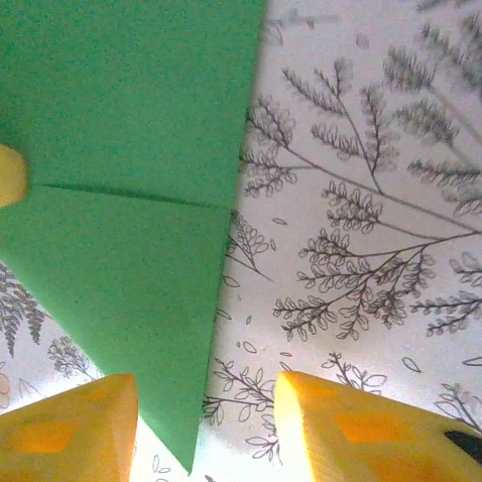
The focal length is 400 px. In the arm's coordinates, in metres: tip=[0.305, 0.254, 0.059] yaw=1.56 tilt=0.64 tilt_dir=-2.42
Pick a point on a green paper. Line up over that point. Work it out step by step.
Green paper: pixel (119, 274)
Where the gripper would land: (266, 347)
Gap right in the image ≈ -0.049 m
Gap up in the image ≈ 0.025 m
Image right, in the arm's axes = (cos(yaw), sin(yaw)) = (cos(1.56), sin(1.56)) = (0.011, 1.000)
Image up, in the arm's axes = (-sin(yaw), cos(yaw)) = (-1.000, 0.011)
Move = gap right * image right + gap up * image up = -0.049 * (0.011, 1.000) + 0.025 * (-1.000, 0.011) = (-0.026, -0.049) m
New position = tip + move = (0.305, 0.254) + (-0.026, -0.049) = (0.279, 0.205) m
Distance to move = sqrt((-0.026)^2 + (-0.049)^2) = 0.055 m
Lined up before moving (within 0.02 m)? 0.055 >= 0.02, so no
